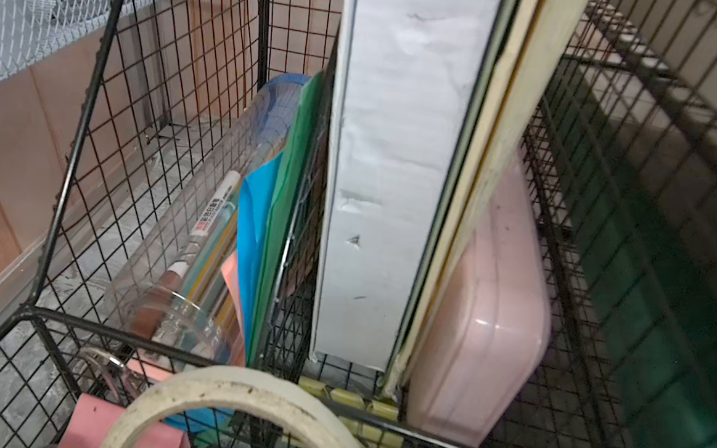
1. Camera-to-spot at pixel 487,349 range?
14 centimeters
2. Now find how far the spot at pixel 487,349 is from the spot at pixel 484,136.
6 centimeters
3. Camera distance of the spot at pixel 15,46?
14 centimeters
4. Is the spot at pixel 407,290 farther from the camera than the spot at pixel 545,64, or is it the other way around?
The spot at pixel 407,290
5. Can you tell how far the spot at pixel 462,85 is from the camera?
12 centimeters
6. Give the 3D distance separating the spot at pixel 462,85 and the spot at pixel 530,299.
7 centimeters
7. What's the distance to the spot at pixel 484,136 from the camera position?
13 centimeters
